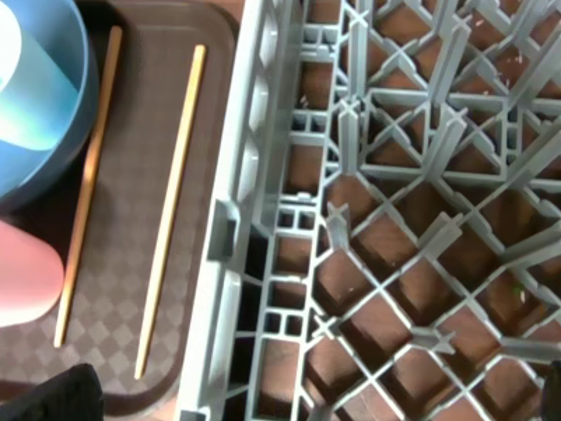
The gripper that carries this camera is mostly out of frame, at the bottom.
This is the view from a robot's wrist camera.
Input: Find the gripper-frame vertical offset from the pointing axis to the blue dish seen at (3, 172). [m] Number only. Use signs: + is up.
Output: -0.024
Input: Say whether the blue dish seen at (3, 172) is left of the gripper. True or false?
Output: True.
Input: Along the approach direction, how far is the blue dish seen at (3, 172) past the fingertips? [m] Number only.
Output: 0.247
